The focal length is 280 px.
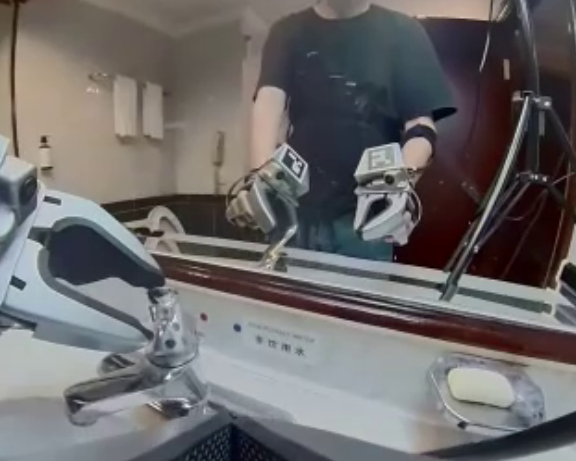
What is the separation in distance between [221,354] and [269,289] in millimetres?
129

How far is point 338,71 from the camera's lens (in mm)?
777

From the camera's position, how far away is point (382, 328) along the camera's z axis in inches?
10.56

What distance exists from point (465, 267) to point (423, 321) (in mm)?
170

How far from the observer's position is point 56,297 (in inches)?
4.93

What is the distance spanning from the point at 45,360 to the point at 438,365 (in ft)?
1.630

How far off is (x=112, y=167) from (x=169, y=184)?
50.3 cm

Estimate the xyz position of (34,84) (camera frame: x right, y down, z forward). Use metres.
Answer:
(-1.201, -0.787, 0.986)

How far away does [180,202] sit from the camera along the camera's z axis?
1.991m

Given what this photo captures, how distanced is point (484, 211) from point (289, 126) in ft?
2.046

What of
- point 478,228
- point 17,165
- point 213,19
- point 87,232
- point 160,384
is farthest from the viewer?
point 213,19

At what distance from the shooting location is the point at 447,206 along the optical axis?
131.7cm

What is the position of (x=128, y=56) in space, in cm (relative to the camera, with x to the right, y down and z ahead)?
(-94.8, -114.3, 147.8)

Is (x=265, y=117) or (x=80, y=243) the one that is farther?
(x=265, y=117)

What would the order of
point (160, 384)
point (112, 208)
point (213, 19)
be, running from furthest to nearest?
point (213, 19), point (112, 208), point (160, 384)

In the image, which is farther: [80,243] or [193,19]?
[193,19]

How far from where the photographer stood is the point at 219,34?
1733mm

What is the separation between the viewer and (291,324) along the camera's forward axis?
0.305m

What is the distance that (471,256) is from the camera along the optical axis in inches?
14.72

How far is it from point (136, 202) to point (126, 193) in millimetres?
89

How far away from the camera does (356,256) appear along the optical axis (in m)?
0.873

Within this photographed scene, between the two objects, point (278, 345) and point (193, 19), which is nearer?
point (278, 345)

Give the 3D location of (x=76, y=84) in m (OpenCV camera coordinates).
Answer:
(-1.099, -0.848, 1.197)
